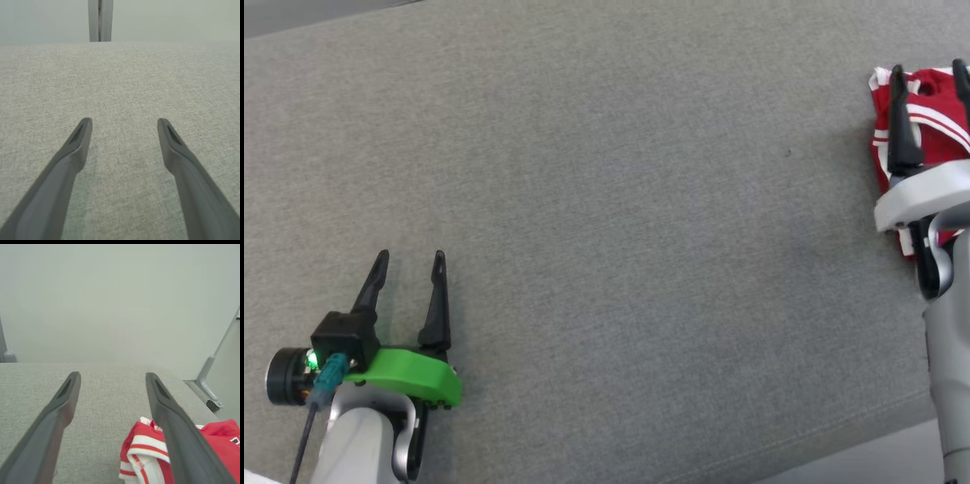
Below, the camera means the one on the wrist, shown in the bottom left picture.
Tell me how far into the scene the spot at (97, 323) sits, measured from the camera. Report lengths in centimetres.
The camera is 61.5 centimetres from the spot at (97, 323).

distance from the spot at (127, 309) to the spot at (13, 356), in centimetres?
Around 46.4 centimetres.

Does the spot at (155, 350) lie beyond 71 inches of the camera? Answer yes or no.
No.

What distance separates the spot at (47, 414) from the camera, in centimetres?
Approximately 7.2 centimetres.

